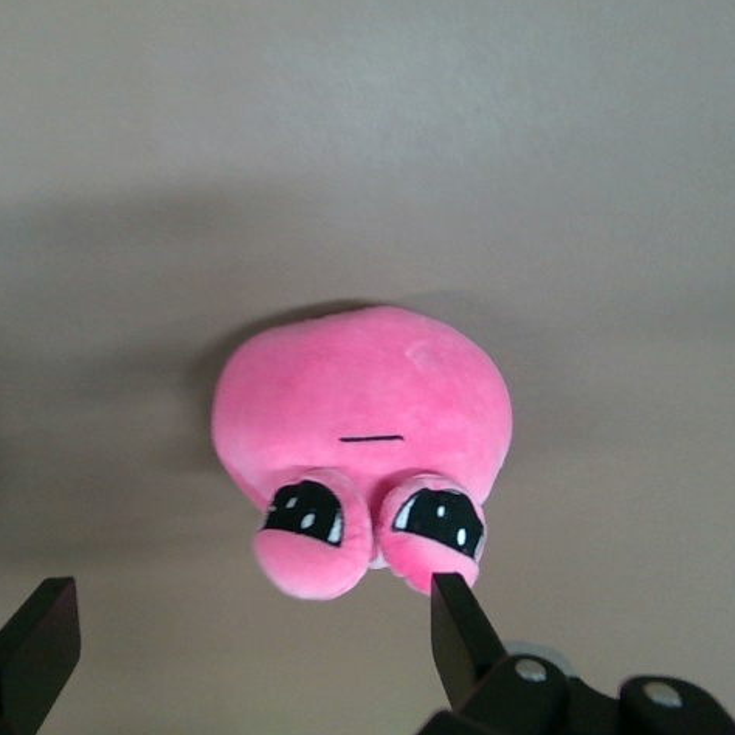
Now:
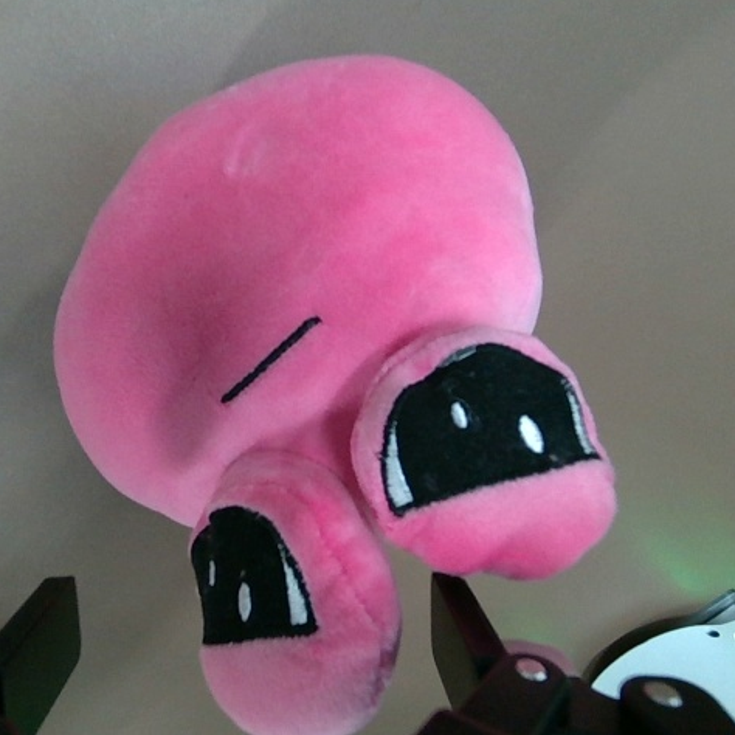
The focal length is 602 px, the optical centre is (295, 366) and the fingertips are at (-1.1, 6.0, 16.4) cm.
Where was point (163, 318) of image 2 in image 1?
[341, 387]
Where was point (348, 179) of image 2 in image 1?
[449, 395]
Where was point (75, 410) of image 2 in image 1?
[237, 396]
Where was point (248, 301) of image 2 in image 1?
[383, 410]
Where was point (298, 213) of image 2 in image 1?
[423, 392]
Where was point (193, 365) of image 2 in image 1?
[338, 415]
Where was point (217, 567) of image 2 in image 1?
[298, 501]
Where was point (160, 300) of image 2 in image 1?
[346, 380]
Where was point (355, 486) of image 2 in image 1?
[374, 512]
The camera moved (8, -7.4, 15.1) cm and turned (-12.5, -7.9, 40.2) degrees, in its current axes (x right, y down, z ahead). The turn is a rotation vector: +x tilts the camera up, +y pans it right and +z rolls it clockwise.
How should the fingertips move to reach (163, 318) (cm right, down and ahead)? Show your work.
In image 1: (341, 387)
Lens distortion: small
With the camera's turn undone = (341, 387) rotated by (12.5, 7.9, -40.2) degrees = (378, 199)
Shift in x = 378 - 163 = 215 px
Pixels from centre = 378 - 295 = 83 px
Depth = (focal length * move right - pixels from centre * move ahead) / shift = (602 * 8 - 83 * 15.1) / 215 = (4816 - 1253.3) / 215 = 3562.7 / 215 = 16.6 cm
Right of the camera = (x - centre x) * depth / focal length = (163 - 295) * 16.6 / 602 = -3.6 cm
Down from the camera = (y - centre y) * depth / focal length = (318 - 366) * 16.6 / 602 = -1.3 cm
Offset = (right, down, depth) - fingertips = (-3.6, -1.3, 16.6) - (-1.1, 6.0, 16.4) = (-2.5, -7.3, 0.2) cm
Would closing now pinch that exact spot? no
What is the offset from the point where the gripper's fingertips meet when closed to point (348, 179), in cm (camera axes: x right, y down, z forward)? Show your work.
In image 1: (449, 395)
Lens distortion: small
With the camera's turn undone = (449, 395) rotated by (12.5, 7.9, -40.2) degrees = (475, 126)
Shift in x = 475 - 348 = 127 px
Pixels from centre = 475 - 295 = 180 px
Depth = (focal length * move right - pixels from centre * move ahead) / shift = (602 * 8 - 180 * 15.1) / 127 = (4816 - 2718) / 127 = 2098 / 127 = 16.5 cm
Right of the camera = (x - centre x) * depth / focal length = (348 - 295) * 16.5 / 602 = 1.5 cm
Down from the camera = (y - centre y) * depth / focal length = (179 - 366) * 16.5 / 602 = -5.1 cm
Offset = (right, down, depth) - fingertips = (1.5, -5.1, 16.5) - (-1.1, 6.0, 16.4) = (2.6, -11.1, 0.1) cm
Would closing now pinch that exact spot? no
